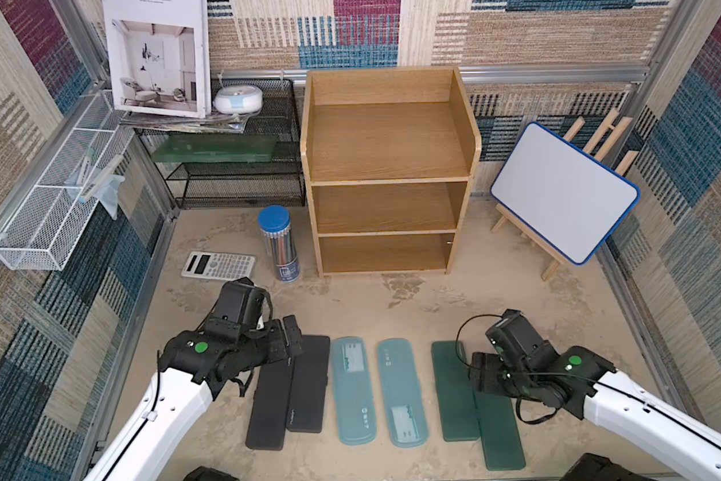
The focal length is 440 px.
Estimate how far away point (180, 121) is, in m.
0.816
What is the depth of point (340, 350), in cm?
93.3
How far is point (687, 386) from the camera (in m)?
0.905
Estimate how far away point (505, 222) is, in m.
1.113
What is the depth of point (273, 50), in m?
0.925
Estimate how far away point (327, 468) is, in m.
0.805
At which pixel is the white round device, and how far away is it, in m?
(237, 99), 0.887 m
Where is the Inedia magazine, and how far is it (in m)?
(158, 5), 0.775 m
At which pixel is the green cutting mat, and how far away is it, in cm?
(176, 147), 101.3 cm
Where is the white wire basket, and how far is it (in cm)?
(41, 235), 71.3 cm
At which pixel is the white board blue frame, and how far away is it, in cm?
(583, 202), 89.2 cm
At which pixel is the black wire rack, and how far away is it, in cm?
(250, 167), 118.2 cm
